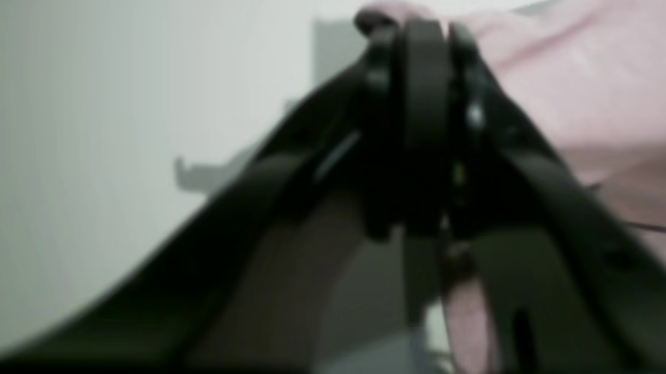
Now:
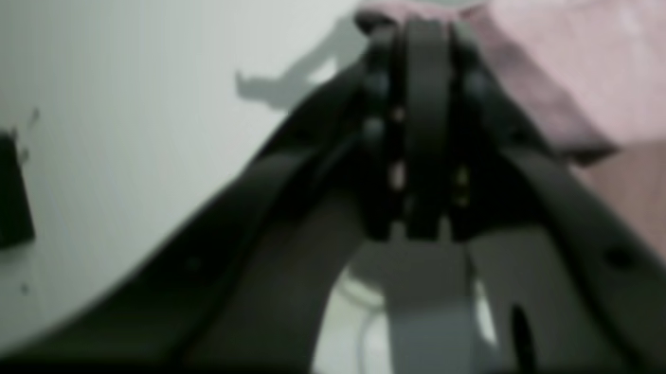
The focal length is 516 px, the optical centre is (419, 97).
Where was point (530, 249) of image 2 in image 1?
on the gripper
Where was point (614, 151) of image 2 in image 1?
hidden
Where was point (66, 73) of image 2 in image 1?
out of view
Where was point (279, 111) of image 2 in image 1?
hidden
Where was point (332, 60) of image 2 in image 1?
hidden
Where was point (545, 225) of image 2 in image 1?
on the gripper
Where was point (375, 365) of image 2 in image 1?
out of view
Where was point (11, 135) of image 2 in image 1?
out of view
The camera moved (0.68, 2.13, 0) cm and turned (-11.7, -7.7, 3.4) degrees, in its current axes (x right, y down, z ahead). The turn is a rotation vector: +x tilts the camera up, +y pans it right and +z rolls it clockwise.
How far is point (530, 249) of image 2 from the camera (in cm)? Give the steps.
Same point in image 1: it moves with the camera, so can't triangulate
Depth by eye ~ 7.4 cm
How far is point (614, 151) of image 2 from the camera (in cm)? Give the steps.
Same point in image 1: hidden, so can't triangulate
Depth by eye ~ 20.5 cm
